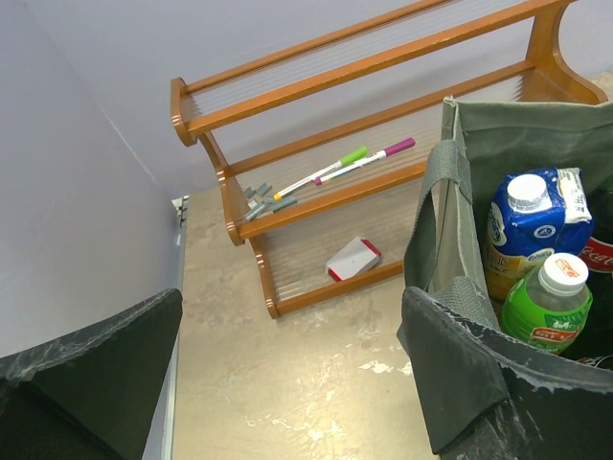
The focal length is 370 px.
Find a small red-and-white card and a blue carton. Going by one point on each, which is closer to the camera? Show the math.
Small red-and-white card: pixel (352, 259), depth ≈ 56.9 cm
Blue carton: pixel (532, 224), depth ≈ 30.4 cm
Compare the depths: 30.4 < 56.9
Closer to the camera: blue carton
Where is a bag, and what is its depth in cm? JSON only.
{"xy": [503, 143], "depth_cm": 31.4}
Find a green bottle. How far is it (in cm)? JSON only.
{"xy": [548, 306], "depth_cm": 29.6}
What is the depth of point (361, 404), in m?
0.462
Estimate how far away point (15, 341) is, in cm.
35.5
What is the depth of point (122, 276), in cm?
55.3
